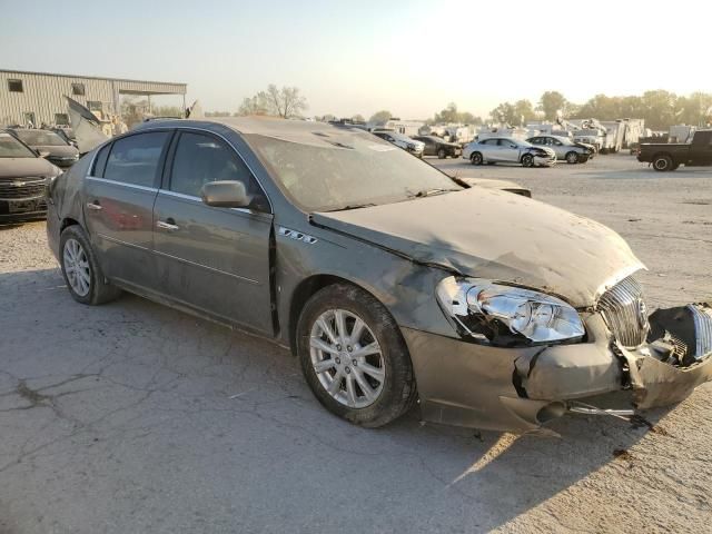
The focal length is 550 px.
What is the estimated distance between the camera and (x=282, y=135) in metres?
4.05

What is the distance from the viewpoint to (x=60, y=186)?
5.44m

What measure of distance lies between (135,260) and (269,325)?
159 cm

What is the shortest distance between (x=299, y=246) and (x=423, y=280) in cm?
84

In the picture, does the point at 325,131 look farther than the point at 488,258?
Yes

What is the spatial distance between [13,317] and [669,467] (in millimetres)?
5042

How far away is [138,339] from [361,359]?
2.20 m

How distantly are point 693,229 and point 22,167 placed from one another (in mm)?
11312

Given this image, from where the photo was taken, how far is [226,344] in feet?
14.1

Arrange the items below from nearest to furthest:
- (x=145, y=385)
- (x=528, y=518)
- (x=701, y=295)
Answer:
1. (x=528, y=518)
2. (x=145, y=385)
3. (x=701, y=295)

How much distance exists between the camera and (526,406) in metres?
2.51

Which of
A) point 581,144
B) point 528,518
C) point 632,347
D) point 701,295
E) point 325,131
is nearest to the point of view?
point 528,518

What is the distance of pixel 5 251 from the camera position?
7508mm

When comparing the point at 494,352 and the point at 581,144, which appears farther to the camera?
the point at 581,144

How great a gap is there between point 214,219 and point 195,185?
0.41 metres

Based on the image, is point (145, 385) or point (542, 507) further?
point (145, 385)

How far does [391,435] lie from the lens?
9.91 feet

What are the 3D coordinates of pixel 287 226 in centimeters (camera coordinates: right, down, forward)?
(-41, -24, 330)

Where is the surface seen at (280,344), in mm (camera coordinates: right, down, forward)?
(-477, 491, 3527)

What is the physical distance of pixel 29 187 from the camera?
30.0ft

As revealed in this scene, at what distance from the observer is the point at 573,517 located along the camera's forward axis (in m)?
2.37

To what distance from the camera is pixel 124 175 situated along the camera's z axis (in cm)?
463

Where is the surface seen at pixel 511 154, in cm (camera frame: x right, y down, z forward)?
(778, -566, 2783)
